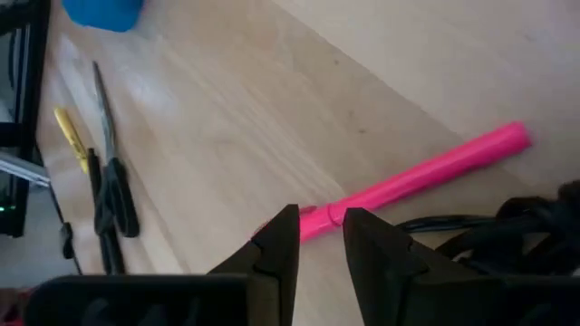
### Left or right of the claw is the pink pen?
right

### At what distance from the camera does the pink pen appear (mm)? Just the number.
93

